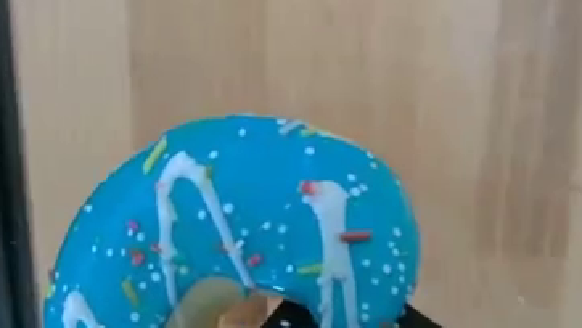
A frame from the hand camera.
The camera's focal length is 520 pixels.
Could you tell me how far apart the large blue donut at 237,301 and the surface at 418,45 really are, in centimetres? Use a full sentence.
The distance separating the large blue donut at 237,301 and the surface at 418,45 is roughly 10.0 cm.

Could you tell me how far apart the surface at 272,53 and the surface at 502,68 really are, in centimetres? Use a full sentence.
The distance separating the surface at 272,53 and the surface at 502,68 is roughly 6.8 cm.

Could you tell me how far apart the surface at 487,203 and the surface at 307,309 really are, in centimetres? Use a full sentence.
The distance separating the surface at 487,203 and the surface at 307,309 is roughly 9.3 cm.

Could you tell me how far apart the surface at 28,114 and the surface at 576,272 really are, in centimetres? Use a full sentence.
The distance separating the surface at 28,114 and the surface at 576,272 is roughly 18.8 cm.

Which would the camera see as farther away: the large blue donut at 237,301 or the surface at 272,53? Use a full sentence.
Checking the large blue donut at 237,301 against the surface at 272,53, the farther from the camera turns out to be the surface at 272,53.

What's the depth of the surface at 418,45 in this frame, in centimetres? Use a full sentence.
The surface at 418,45 appears at a camera distance of 15.7 cm.

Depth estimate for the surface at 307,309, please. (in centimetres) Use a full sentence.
From where the picture was taken, the surface at 307,309 is about 8.6 cm away.

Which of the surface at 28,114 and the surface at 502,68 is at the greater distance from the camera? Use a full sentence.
Of the surface at 28,114 and the surface at 502,68, the one with the larger depth is the surface at 28,114.

